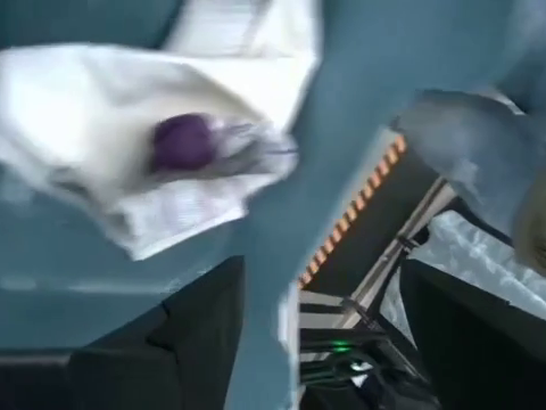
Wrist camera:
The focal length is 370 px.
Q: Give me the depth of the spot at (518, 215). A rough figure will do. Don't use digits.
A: Twenty-three inches.
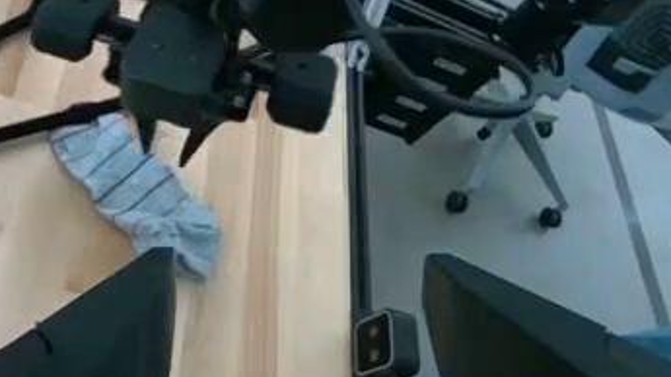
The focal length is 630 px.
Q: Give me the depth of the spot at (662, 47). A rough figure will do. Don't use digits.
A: Sixty-eight inches.
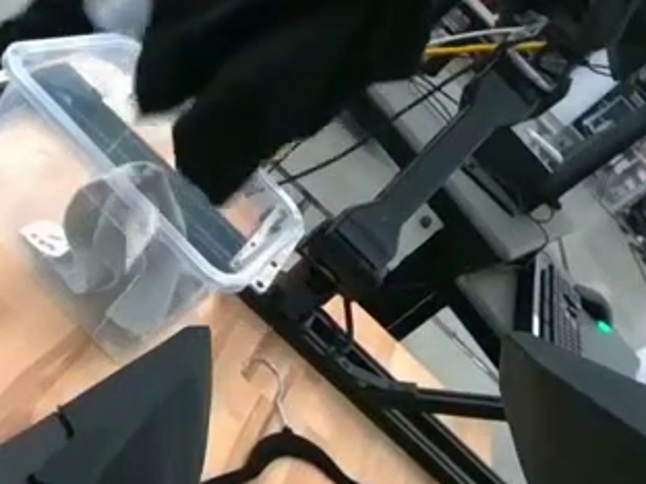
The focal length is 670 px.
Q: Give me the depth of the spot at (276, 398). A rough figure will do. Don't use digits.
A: Twenty-eight inches.
